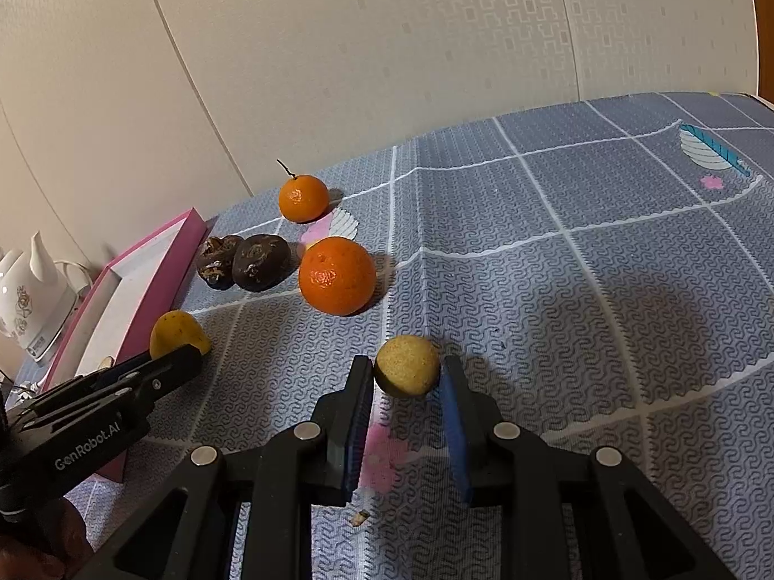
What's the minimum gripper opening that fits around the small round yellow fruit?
From the image, the width of the small round yellow fruit is estimated at 0.023 m.
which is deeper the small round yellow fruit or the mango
Between the small round yellow fruit and the mango, the object deeper in the scene is the mango.
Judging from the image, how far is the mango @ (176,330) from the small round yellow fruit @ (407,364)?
distance from the mango to the small round yellow fruit is roughly 0.146 m
